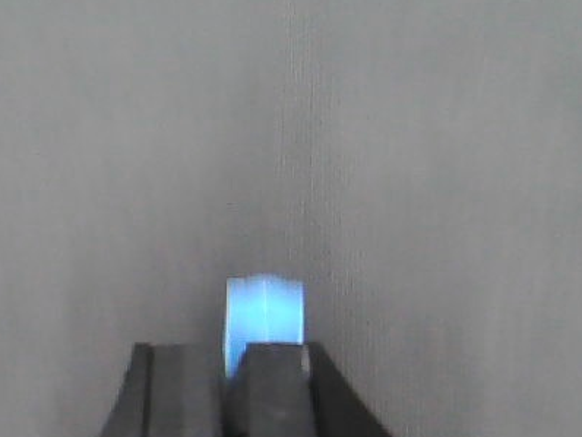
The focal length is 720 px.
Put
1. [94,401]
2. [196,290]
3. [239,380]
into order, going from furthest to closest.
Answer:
1. [196,290]
2. [94,401]
3. [239,380]

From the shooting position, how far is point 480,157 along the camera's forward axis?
363 millimetres

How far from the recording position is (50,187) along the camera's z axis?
13.50 inches

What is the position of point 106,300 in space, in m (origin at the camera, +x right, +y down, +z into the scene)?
(-0.084, 0.037, 0.324)

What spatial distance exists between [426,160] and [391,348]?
9.5cm

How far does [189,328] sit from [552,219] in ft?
0.577

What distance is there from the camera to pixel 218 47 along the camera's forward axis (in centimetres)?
37.9

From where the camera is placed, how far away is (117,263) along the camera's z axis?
33.1 centimetres

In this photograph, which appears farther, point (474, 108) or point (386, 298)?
point (474, 108)

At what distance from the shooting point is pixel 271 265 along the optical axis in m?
0.337

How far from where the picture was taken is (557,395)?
0.323 metres

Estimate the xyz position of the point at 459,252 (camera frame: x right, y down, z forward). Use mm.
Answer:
(77, 15, 345)

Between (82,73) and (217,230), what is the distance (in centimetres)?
11.3

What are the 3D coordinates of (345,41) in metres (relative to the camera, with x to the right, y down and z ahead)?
(0.029, -0.093, 0.384)

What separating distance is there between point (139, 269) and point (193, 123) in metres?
0.081

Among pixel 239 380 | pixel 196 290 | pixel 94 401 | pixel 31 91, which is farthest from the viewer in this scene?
pixel 31 91

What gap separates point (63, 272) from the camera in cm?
32.8

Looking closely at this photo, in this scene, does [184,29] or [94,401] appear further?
[184,29]

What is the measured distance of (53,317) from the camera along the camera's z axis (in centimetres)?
32.0

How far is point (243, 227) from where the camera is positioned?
1.120 feet

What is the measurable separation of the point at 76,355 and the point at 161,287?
48 millimetres

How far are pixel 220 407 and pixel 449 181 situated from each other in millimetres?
275

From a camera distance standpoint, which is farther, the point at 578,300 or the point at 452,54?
the point at 452,54
